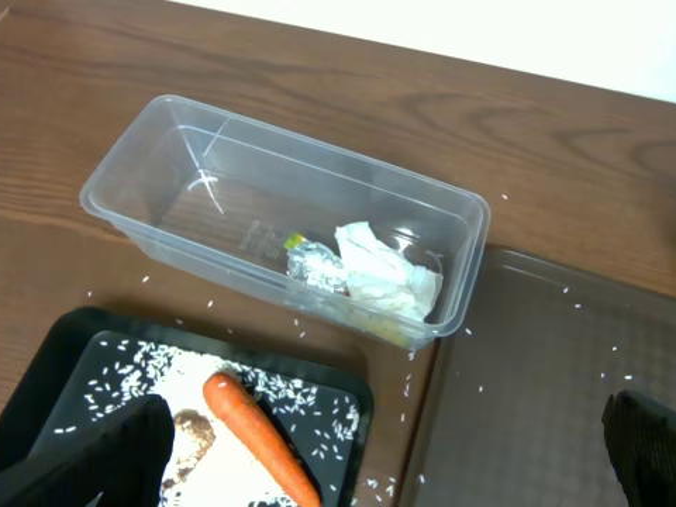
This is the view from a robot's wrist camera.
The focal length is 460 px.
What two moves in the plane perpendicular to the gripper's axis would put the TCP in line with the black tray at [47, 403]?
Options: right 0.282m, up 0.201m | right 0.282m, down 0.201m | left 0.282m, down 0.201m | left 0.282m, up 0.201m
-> left 0.282m, down 0.201m
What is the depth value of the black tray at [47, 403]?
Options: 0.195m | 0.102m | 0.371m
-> 0.371m
